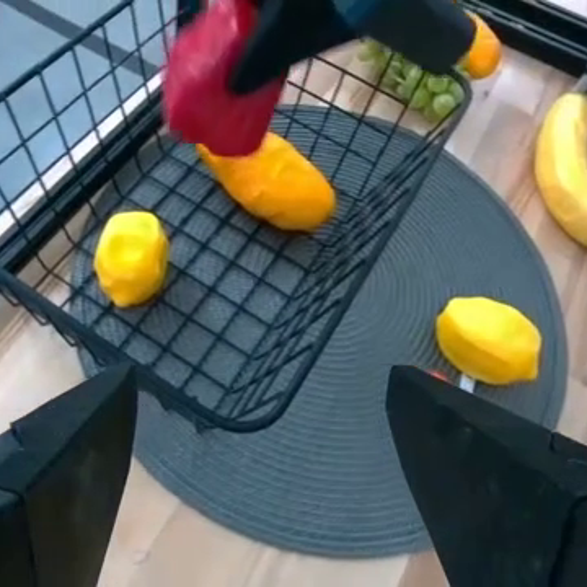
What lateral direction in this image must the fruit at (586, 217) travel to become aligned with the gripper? left
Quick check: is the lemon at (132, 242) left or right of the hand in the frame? left
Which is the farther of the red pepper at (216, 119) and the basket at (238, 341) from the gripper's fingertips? basket
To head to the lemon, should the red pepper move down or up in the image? down
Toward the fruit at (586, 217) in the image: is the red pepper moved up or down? down
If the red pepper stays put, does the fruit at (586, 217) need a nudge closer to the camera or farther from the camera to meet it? closer
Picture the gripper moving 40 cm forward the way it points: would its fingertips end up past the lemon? Yes
